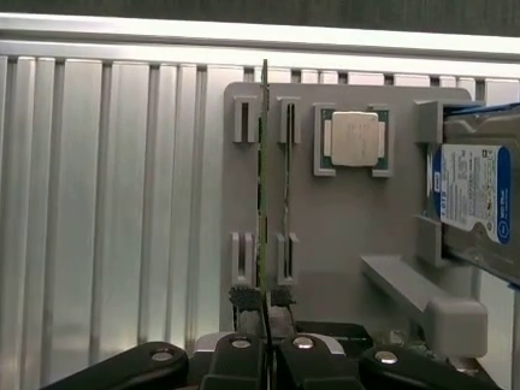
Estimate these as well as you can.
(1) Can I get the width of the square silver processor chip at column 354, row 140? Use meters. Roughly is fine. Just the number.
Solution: 0.04
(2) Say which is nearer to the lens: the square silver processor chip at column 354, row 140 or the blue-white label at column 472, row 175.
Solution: blue-white label
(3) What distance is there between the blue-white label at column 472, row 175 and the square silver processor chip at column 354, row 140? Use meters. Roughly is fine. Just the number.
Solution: 0.09
